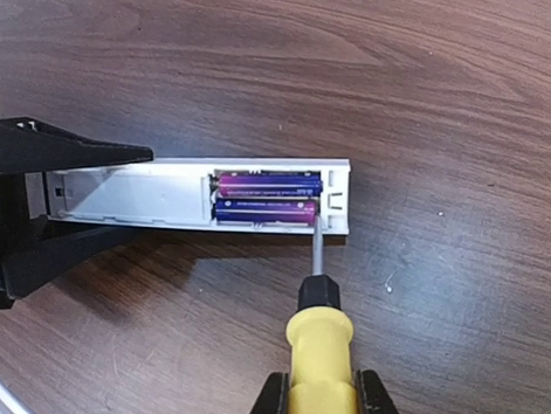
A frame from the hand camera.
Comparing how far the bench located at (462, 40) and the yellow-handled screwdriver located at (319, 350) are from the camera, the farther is the bench.
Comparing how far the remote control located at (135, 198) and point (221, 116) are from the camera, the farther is point (221, 116).
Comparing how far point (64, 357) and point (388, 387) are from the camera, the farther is point (64, 357).
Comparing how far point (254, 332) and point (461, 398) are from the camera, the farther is point (254, 332).
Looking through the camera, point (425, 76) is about 195 mm away.
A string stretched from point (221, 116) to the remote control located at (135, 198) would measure 73 mm.
